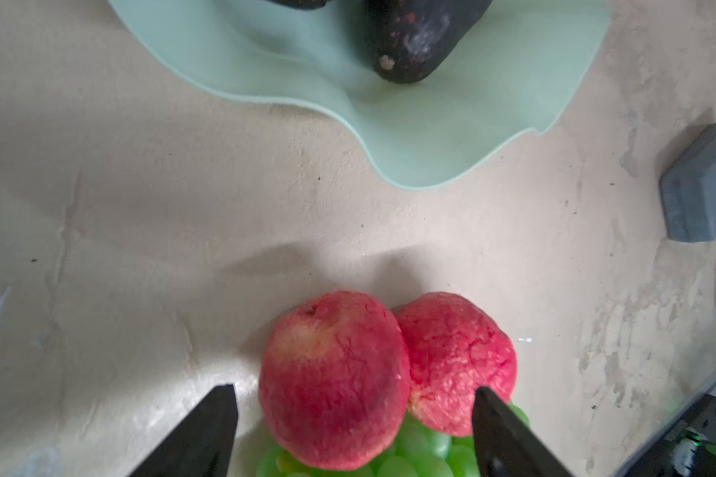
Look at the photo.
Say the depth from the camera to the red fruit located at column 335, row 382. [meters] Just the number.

0.103

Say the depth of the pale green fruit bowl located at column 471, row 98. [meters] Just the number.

0.142

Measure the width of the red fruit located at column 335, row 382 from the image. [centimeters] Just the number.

5.2

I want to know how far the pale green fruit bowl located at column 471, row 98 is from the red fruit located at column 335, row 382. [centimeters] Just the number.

12.0

